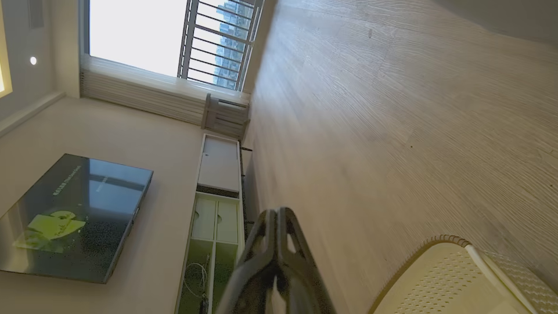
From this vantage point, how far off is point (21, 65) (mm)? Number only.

3206

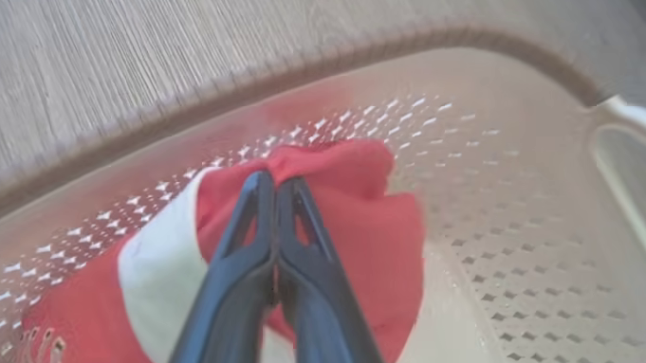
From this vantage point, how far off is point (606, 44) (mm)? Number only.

433

